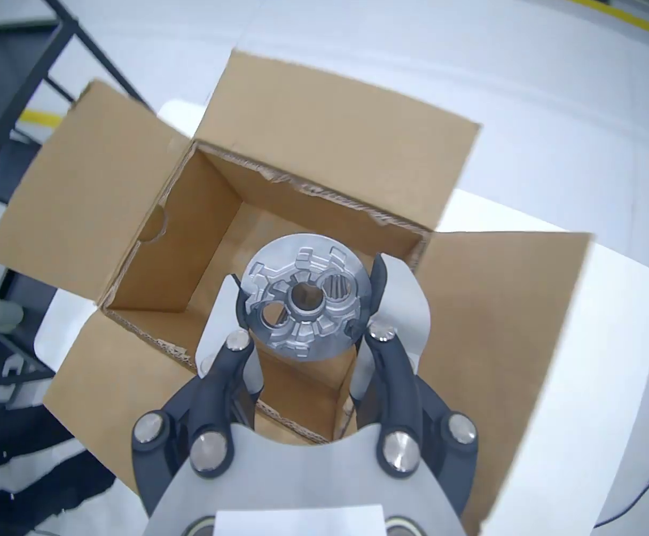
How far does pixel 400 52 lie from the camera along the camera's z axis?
1238 millimetres

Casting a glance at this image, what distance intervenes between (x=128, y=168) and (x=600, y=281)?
0.679m

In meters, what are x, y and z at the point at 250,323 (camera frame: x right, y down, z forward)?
(-0.031, 0.024, 0.108)

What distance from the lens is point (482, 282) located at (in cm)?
19.9

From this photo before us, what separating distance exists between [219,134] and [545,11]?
2.045 m

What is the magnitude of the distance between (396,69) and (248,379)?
5.126 ft

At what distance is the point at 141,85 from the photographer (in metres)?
1.319

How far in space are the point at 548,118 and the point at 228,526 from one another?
65.09 inches

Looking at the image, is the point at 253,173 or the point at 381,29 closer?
the point at 253,173

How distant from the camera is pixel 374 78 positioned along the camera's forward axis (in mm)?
1221

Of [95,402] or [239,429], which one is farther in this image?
[95,402]

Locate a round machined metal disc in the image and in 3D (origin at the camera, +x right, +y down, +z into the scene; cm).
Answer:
[281, 259], at (-1.9, -0.2, 10.9)

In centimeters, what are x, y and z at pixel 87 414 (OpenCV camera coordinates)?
(-23.9, 14.9, 24.5)

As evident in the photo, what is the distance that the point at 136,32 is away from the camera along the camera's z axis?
142.9 cm

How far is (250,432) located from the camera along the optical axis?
64 mm

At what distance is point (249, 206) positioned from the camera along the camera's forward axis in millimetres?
447

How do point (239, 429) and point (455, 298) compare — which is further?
point (455, 298)

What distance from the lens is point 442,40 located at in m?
1.232
